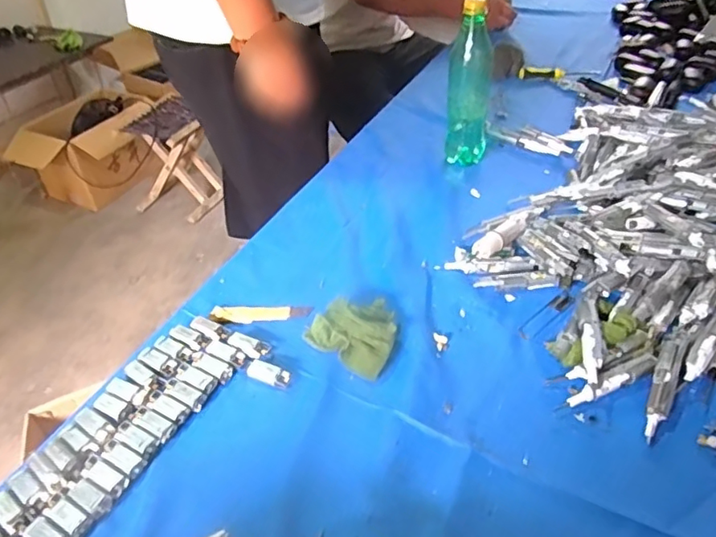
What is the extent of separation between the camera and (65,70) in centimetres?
211.6

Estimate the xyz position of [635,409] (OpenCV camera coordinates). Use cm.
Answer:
(25.3, 12.9, 52.4)

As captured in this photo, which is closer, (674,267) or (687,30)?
(674,267)

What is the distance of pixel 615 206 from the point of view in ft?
2.377

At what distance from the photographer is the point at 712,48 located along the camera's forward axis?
1142 mm

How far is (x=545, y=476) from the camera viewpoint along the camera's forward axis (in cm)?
48.1

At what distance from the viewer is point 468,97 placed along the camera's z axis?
0.823 m

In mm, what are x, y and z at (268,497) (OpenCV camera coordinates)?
(-75, 193, 476)

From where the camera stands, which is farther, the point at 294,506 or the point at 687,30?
the point at 687,30

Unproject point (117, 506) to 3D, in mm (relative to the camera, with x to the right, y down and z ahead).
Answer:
(-204, 202, 475)

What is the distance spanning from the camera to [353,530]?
0.451m

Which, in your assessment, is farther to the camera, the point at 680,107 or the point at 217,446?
the point at 680,107

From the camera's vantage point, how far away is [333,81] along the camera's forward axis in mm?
1335

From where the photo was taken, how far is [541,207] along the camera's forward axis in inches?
29.92

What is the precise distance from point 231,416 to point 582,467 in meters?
0.318

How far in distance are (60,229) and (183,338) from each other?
1.544m

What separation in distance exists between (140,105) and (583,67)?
1387 mm

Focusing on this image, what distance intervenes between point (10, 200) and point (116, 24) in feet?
2.697

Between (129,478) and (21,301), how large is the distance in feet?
4.401

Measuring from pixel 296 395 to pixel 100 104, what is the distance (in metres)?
1.694

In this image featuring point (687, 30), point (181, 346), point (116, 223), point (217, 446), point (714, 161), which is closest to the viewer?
point (217, 446)

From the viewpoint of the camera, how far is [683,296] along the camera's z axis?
2.061ft

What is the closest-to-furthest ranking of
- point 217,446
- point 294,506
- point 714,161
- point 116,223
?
point 294,506 < point 217,446 < point 714,161 < point 116,223
